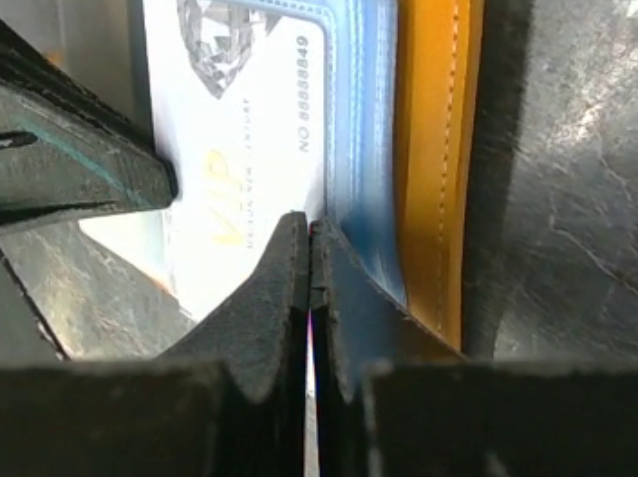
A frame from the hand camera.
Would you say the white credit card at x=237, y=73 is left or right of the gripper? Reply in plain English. Left, I think.
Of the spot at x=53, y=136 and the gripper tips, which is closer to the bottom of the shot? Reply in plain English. The gripper tips are nearer the bottom of the shot than the spot at x=53, y=136.
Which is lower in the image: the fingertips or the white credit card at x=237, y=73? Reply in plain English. In the image, the fingertips appear lower than the white credit card at x=237, y=73.
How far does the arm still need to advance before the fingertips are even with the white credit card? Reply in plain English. Approximately 3.0 cm.
